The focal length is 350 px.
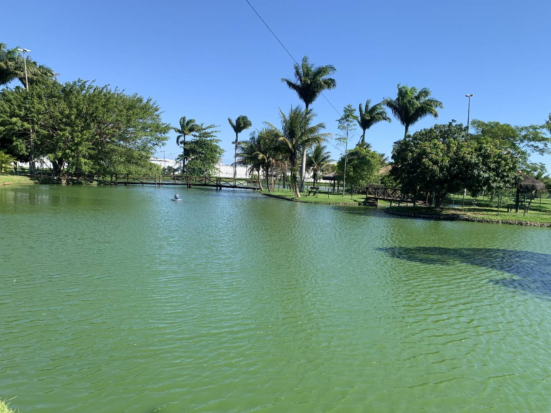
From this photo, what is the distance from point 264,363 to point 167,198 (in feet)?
88.1

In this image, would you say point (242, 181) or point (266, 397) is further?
point (242, 181)

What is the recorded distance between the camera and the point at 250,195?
1645 inches

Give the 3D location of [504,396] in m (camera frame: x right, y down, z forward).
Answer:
(2.83, 2.35, 4.37)

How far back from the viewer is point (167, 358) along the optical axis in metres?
4.76

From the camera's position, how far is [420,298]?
25.2 ft

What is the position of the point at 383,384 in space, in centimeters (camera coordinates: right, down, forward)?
(137, 226, 448)

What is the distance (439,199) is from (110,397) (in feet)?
86.8

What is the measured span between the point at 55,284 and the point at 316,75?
38702 mm

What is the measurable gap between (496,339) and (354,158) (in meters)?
41.7

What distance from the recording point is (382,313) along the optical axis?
6754 mm

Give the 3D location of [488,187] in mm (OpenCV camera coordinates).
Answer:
(13547, -1183, 22562)

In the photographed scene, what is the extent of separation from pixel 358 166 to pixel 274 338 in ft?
136

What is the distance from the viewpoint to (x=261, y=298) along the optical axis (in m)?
7.20

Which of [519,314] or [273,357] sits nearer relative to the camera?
[273,357]

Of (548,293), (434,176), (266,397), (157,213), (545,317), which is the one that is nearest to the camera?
(266,397)

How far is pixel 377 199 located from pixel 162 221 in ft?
68.8

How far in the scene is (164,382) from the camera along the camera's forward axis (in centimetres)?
424

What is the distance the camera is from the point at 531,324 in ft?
21.5

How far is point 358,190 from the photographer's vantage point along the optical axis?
155 ft

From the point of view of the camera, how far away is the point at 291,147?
3766 centimetres

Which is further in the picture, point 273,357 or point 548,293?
point 548,293

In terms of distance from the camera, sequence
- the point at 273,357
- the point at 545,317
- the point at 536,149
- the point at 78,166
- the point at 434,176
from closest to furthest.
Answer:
the point at 273,357 < the point at 545,317 < the point at 434,176 < the point at 536,149 < the point at 78,166
